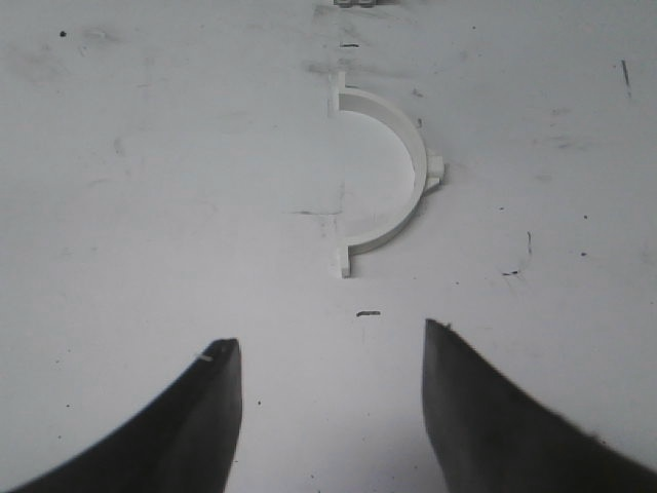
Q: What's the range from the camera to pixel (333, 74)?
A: 39.5 cm
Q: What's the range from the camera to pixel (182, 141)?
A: 37.7 cm
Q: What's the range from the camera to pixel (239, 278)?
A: 33.9 cm
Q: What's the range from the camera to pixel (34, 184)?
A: 36.7 cm
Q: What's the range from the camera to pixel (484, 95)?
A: 38.3 cm
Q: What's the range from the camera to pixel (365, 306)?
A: 33.0 cm
